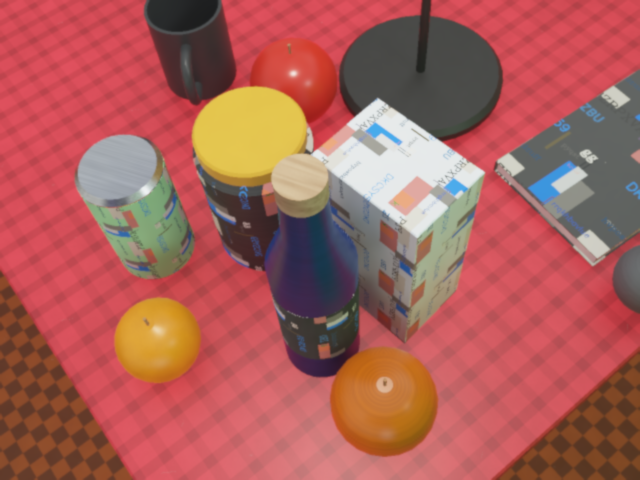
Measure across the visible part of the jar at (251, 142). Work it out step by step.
Physical span ≈ 11.8 cm
Edge pixels: (217, 227), (273, 90)
Apparent span = √((273 − 217)² + (227 − 90)²) = 148 px
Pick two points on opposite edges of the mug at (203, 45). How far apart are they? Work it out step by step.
Physical span ≈ 6.9 cm
Edge pixels: (158, 56), (230, 40)
Apparent span = √((230 − 158)² + (56 − 40)²) = 74 px
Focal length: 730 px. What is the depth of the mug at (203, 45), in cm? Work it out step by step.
Depth = focal length × physical span / apparent span = 730 × 6.9 / 74 = 68.1 cm
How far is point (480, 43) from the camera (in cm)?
71.1
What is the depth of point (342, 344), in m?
0.52
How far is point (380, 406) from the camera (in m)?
0.48
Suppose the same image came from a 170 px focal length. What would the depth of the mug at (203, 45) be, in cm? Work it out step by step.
Depth = focal length × physical span / apparent span = 170 × 6.9 / 74 = 15.9 cm
